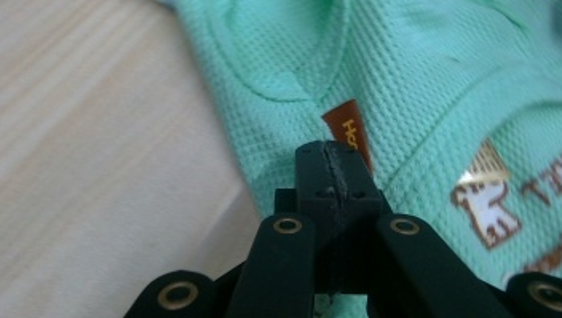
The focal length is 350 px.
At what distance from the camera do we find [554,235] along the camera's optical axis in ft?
0.368

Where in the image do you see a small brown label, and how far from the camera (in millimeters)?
(347, 131), 97 millimeters

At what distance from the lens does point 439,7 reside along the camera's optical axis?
121mm

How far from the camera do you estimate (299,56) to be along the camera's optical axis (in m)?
0.108

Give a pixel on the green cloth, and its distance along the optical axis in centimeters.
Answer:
(403, 61), 9.9 centimeters

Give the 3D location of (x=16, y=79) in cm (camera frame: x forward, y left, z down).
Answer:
(12.0, 9.1, -2.8)

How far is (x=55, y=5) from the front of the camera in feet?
0.427

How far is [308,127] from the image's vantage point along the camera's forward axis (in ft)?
0.322

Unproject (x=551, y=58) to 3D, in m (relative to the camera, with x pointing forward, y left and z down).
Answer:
(0.133, -0.109, -0.041)

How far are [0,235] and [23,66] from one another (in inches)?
2.28

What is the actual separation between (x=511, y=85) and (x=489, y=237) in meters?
0.050

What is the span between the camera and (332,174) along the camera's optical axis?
84 millimetres

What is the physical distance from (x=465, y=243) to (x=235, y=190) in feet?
0.225

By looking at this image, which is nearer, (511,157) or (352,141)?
(352,141)

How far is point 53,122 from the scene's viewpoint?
0.116 metres

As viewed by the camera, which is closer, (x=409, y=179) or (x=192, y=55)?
(x=409, y=179)

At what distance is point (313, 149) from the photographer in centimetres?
9.4

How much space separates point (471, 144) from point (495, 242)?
0.102 ft

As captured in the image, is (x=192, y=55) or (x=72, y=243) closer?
(x=72, y=243)
